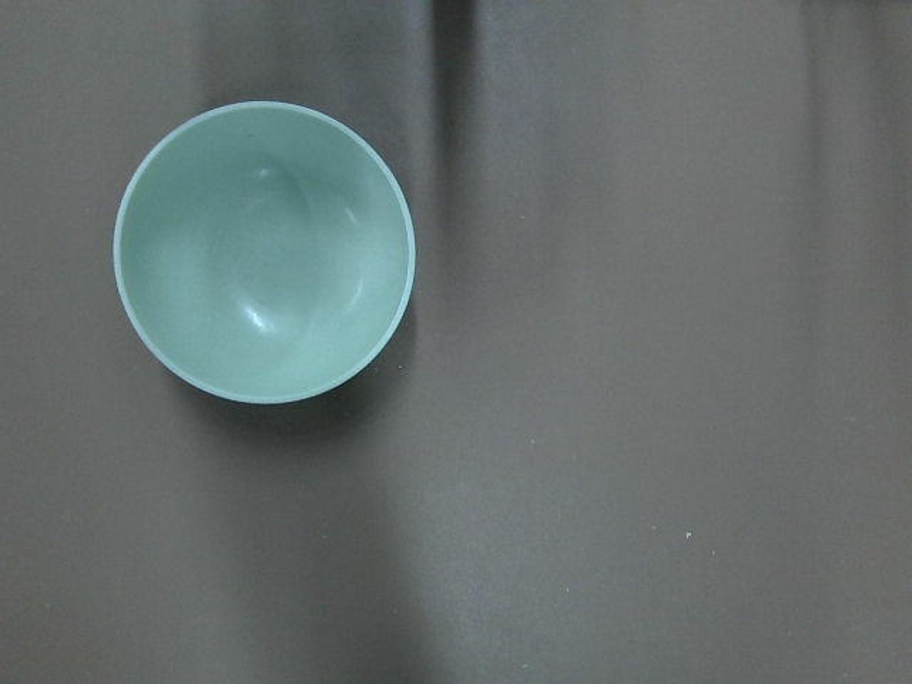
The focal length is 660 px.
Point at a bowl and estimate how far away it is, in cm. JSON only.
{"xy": [264, 238], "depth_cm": 35.0}
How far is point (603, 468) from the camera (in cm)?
36.0
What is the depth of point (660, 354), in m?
0.359
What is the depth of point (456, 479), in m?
0.358
